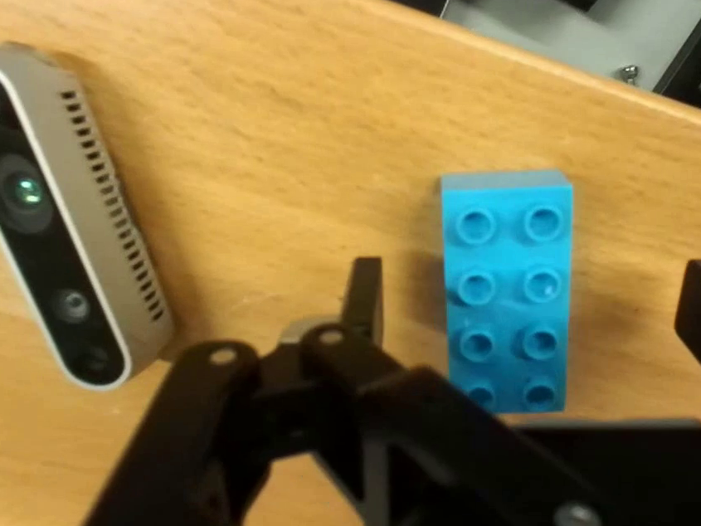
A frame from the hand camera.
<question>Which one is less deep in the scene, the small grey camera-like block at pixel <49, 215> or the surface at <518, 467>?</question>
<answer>the surface at <518, 467></answer>
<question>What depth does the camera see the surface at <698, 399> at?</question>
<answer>approx. 192 mm</answer>
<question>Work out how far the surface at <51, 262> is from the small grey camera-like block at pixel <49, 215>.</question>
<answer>approx. 13 mm</answer>
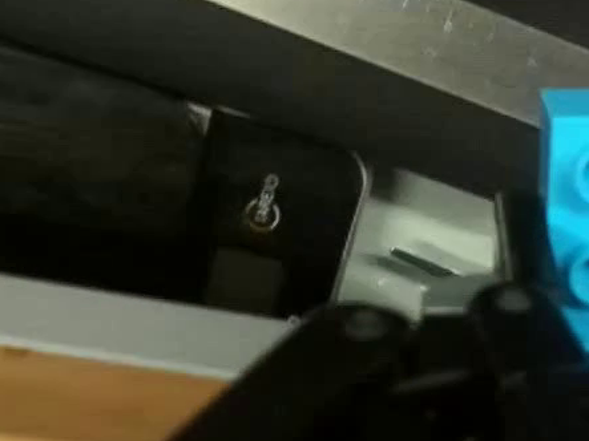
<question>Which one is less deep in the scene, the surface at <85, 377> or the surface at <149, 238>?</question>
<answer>the surface at <85, 377></answer>
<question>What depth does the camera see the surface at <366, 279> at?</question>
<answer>approx. 333 mm</answer>
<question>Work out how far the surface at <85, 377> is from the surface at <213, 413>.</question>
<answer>approx. 116 mm</answer>
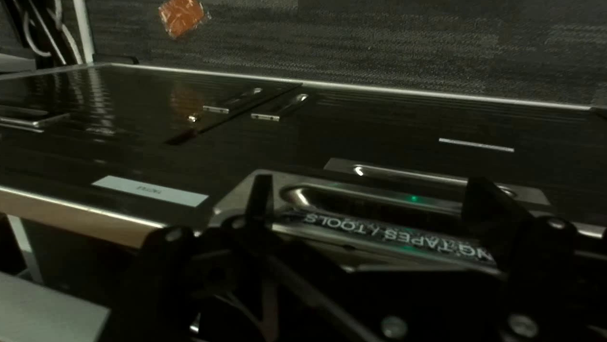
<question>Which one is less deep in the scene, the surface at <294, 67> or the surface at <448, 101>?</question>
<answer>the surface at <448, 101></answer>
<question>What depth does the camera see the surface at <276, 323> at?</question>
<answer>approx. 101 mm</answer>
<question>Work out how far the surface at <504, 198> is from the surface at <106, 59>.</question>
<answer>approx. 1337 mm</answer>
